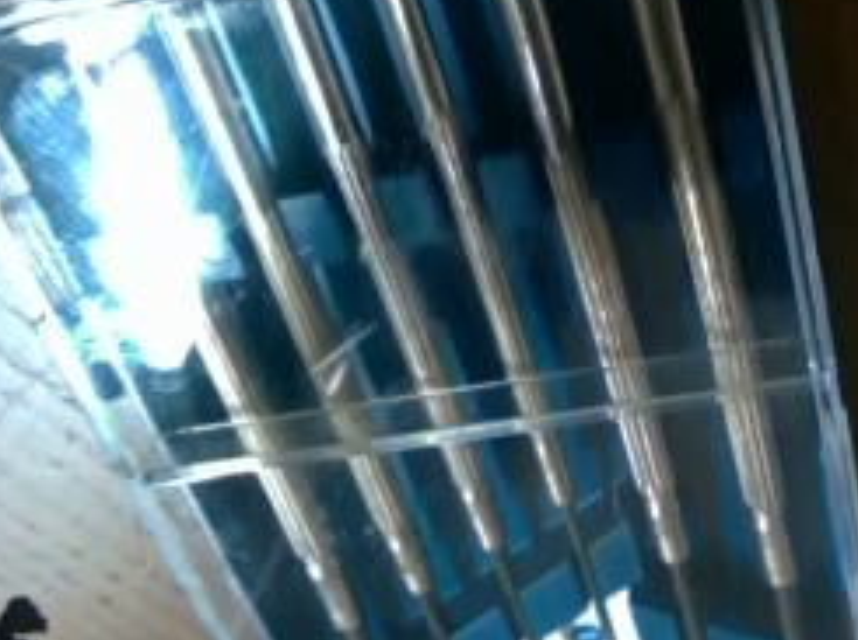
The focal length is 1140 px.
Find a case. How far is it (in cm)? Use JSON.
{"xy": [372, 148], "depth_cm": 10.6}
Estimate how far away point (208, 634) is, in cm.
14.6
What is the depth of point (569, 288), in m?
0.113
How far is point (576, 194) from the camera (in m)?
0.107
